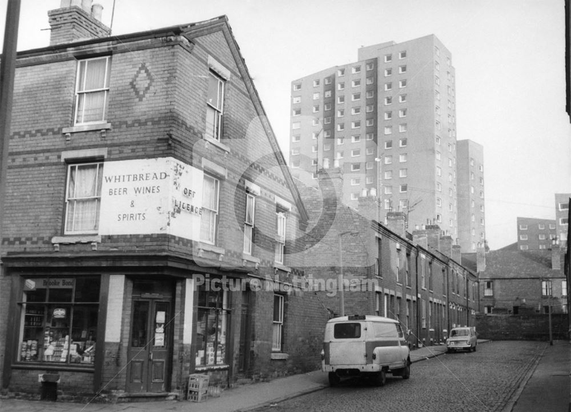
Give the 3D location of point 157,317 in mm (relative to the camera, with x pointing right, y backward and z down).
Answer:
(-3308, -15281, 2886)

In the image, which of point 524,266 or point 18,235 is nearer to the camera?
point 18,235

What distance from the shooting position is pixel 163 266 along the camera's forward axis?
14484mm

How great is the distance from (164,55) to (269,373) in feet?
35.9

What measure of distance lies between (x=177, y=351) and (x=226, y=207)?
4703 mm

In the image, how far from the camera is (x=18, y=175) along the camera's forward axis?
16.6 m

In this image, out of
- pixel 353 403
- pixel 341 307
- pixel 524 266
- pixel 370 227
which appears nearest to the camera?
pixel 353 403

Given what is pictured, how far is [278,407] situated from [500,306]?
59.9 meters

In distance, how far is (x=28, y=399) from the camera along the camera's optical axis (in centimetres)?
1487

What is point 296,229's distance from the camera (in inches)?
905

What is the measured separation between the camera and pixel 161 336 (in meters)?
15.3

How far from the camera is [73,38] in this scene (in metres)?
17.8

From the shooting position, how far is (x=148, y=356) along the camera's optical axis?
14938 mm

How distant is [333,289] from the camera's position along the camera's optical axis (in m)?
31.2

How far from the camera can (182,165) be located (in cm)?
1574

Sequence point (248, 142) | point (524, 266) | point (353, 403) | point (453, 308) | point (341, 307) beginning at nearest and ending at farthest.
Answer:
point (353, 403)
point (248, 142)
point (341, 307)
point (453, 308)
point (524, 266)

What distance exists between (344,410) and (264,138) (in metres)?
9.97

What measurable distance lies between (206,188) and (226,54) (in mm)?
4513

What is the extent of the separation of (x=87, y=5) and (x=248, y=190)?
7.62 metres

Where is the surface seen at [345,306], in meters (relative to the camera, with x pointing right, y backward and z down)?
(3.20, -31.31, 5.31)

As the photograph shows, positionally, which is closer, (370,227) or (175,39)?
(175,39)

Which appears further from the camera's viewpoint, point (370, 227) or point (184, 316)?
point (370, 227)

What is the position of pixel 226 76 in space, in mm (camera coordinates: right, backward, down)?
(-1827, -18406, -4047)
